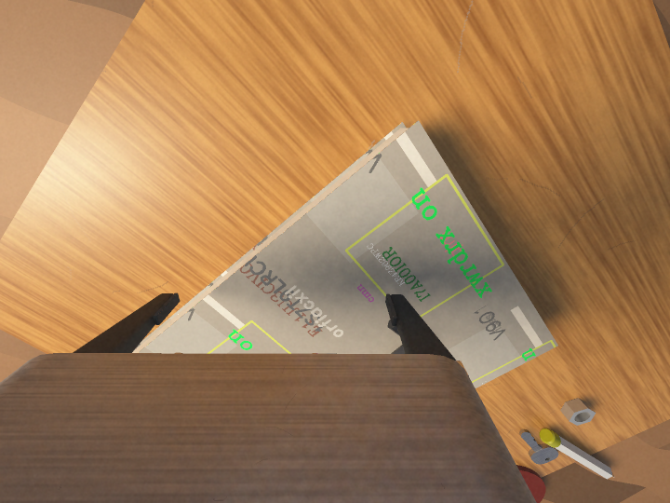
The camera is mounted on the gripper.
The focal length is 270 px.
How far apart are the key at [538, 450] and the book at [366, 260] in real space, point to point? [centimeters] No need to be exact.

24

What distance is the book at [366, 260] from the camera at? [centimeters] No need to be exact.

12

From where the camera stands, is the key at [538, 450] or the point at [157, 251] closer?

point at [157, 251]

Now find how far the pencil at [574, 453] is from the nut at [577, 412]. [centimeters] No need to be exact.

5

